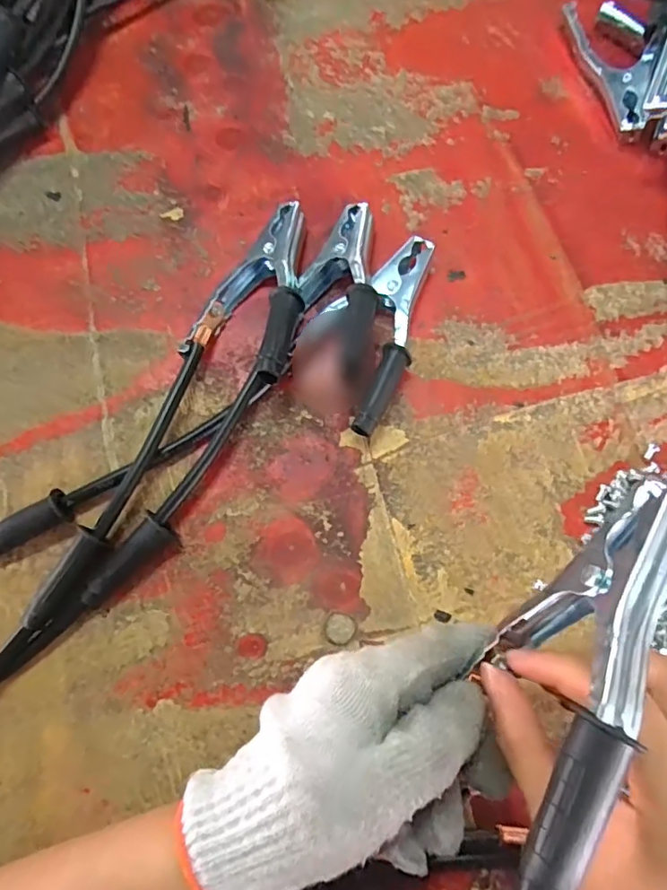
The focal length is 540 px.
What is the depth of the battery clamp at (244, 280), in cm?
36.5
